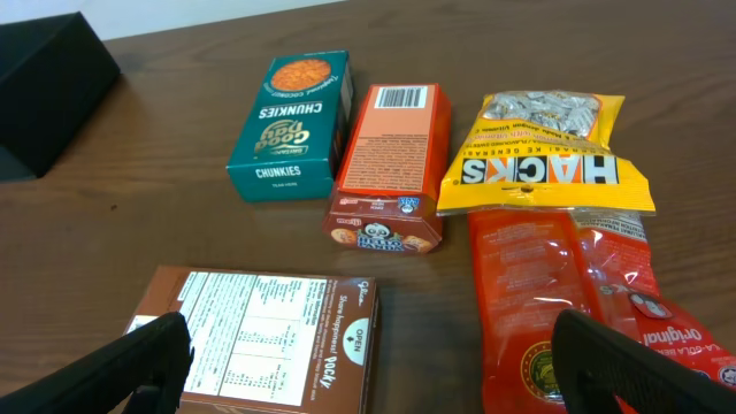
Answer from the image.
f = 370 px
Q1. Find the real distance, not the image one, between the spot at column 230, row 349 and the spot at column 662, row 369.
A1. approx. 19.7 cm

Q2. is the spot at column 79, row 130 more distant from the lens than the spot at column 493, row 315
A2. yep

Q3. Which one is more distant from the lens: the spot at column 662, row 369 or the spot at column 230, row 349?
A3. the spot at column 230, row 349

